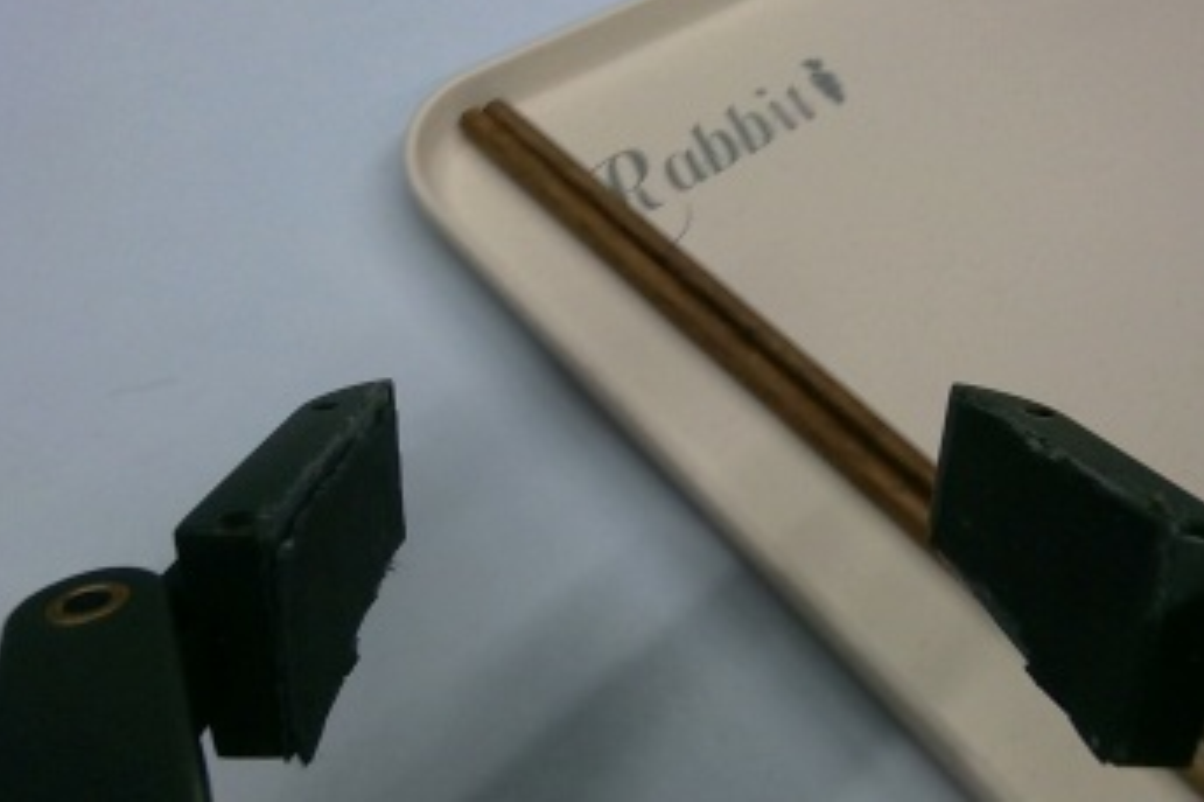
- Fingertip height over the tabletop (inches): 1.7
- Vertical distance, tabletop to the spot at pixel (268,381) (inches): 0.0
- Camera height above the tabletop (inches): 5.6
